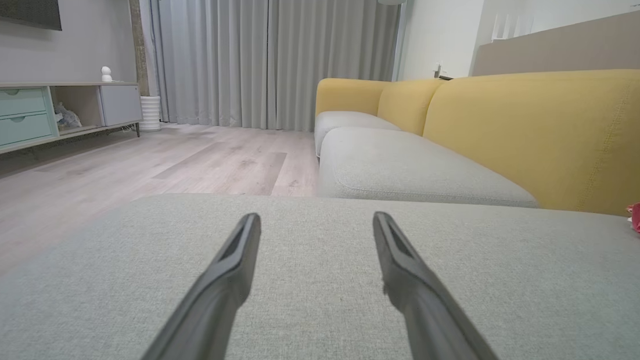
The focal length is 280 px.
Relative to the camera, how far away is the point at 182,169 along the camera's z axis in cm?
181.0

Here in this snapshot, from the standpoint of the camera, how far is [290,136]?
10.562ft

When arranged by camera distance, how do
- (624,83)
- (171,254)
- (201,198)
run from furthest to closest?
(624,83), (201,198), (171,254)

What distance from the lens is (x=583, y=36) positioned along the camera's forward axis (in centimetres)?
104.4

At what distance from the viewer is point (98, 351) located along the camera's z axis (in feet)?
0.623

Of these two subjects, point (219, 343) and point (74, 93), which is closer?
point (219, 343)

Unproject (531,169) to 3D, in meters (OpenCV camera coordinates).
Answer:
(0.625, -0.030, 0.840)

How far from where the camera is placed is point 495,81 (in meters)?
1.124

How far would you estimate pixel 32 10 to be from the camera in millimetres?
1758

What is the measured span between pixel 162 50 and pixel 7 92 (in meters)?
2.251

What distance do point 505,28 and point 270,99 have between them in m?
2.562

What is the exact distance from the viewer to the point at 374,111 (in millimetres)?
2824

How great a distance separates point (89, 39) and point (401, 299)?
3.251 metres

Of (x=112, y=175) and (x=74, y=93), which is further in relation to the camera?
(x=74, y=93)

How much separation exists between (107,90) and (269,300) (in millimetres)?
2657

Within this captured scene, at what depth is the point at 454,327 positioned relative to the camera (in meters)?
0.060

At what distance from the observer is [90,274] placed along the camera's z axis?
0.887ft

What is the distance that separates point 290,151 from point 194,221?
216.7cm

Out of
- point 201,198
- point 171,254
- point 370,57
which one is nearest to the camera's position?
point 171,254

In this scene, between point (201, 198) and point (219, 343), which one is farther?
point (201, 198)

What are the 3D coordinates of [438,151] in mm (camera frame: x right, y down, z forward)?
(444, -107, 1080)

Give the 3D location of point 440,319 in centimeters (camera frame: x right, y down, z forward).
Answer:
(2.8, 3.2, 6.3)

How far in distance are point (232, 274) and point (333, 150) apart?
1066 mm
